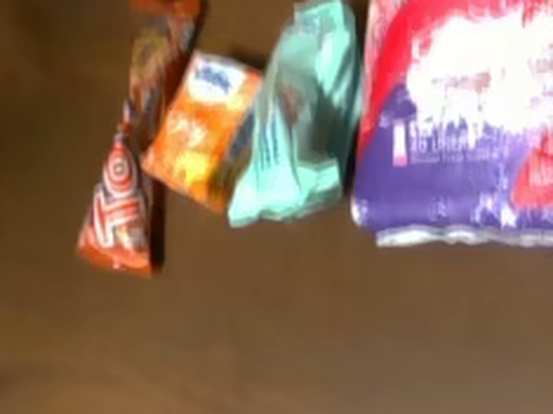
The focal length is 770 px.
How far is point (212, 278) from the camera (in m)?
0.411
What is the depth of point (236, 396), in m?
0.378
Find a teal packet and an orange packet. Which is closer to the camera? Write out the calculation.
Teal packet: pixel (292, 179), depth ≈ 34.8 cm
Orange packet: pixel (203, 147), depth ≈ 40.4 cm
Comparison: 34.8 < 40.4
Closer: teal packet
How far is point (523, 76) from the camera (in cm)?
28.7
